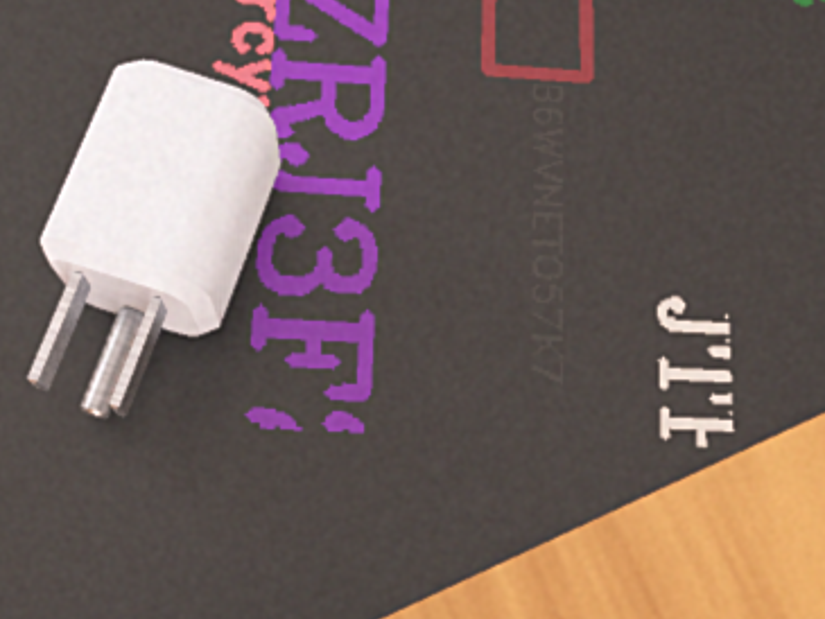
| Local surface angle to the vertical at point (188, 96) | 89° |
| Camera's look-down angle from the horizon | 72° |
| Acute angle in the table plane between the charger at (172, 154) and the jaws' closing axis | 70° |
